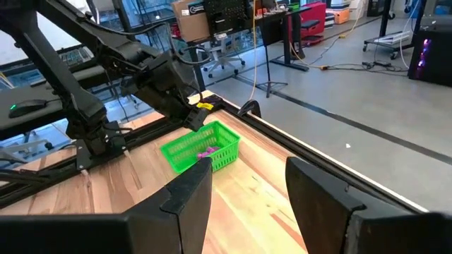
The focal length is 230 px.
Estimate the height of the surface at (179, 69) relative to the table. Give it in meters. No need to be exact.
0.21m.
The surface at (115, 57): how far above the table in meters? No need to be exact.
0.26m.
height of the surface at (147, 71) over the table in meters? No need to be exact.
0.22m.
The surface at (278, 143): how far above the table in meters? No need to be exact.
0.00m.
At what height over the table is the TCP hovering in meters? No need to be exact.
0.27m.
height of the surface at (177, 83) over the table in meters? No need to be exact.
0.19m.
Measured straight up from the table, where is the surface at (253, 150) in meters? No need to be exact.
0.00m.
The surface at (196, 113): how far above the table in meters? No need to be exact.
0.11m.
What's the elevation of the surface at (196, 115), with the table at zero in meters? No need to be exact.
0.10m.
